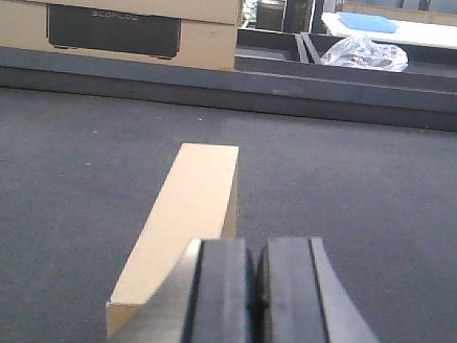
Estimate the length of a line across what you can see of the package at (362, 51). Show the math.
True size ~ 24.8 cm
Endpoints: (330, 48), (405, 56)
Size in the image = sqrt((405 - 330)**2 + (56 - 48)**2) = 75 px
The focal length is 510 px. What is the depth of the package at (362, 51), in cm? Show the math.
Distance from the camera = focal length * true size / size in the image = 510 * 24.8 / 75 = 168.6 cm
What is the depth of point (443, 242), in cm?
65.1
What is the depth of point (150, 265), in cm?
31.3
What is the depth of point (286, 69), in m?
1.21
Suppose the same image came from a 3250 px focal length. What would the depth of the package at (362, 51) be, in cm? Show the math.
Distance from the camera = focal length * true size / size in the image = 3250 * 24.8 / 75 = 1074.7 cm
